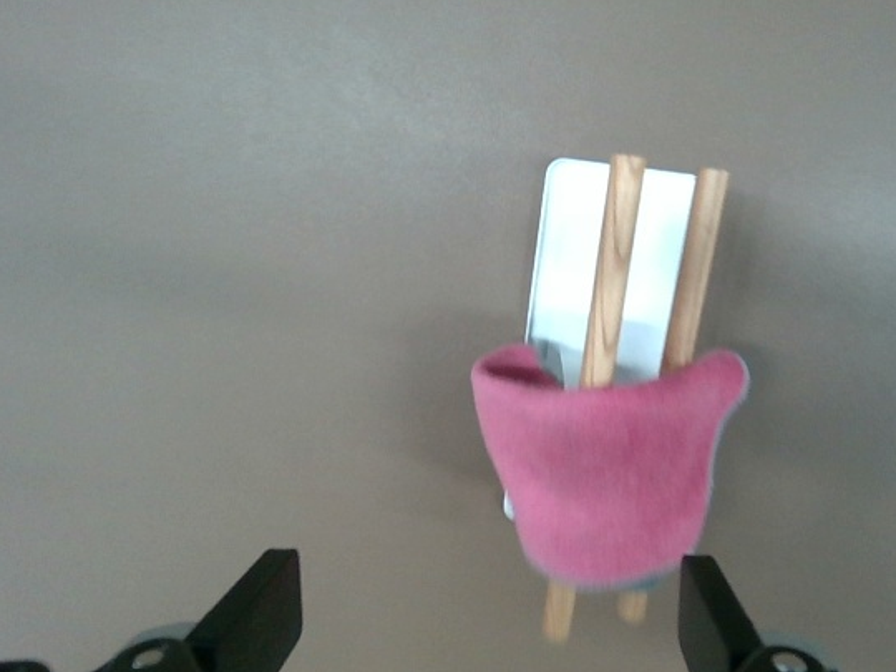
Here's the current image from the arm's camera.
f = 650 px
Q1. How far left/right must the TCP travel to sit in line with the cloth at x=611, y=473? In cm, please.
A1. 4.7 right

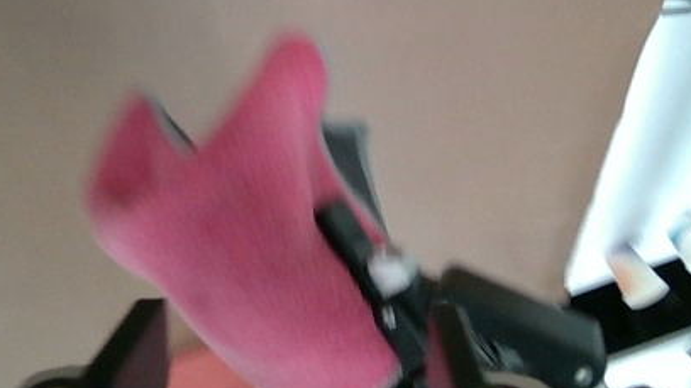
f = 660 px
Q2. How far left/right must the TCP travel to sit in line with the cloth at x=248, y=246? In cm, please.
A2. 1.9 left

